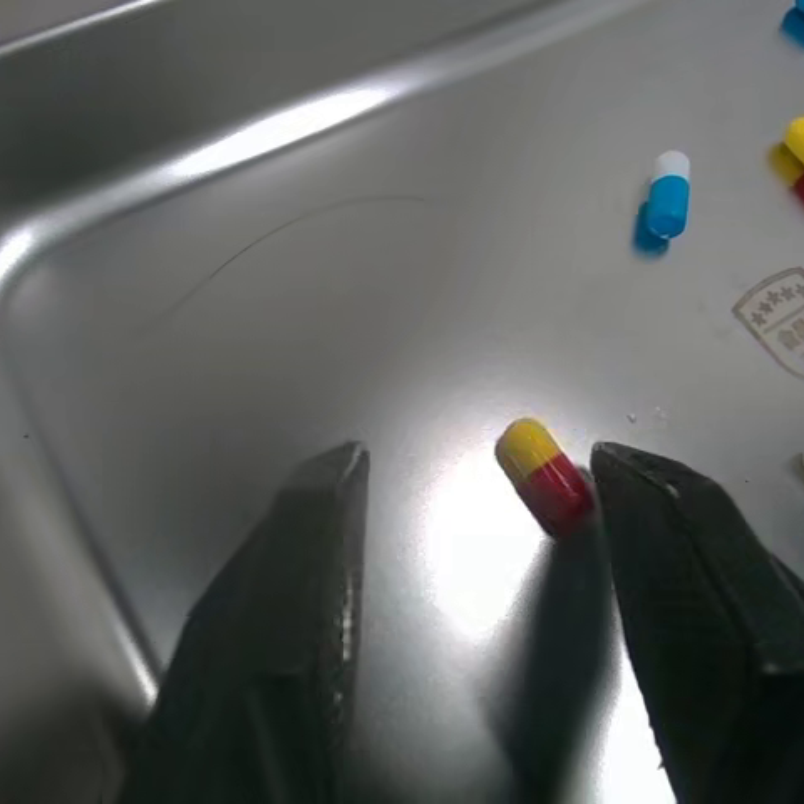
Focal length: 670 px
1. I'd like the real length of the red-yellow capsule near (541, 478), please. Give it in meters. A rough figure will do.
The object referred to as the red-yellow capsule near (541, 478) is roughly 0.02 meters long.
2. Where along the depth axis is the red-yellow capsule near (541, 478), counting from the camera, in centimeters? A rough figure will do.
The red-yellow capsule near (541, 478) sits 10 centimeters from the camera.
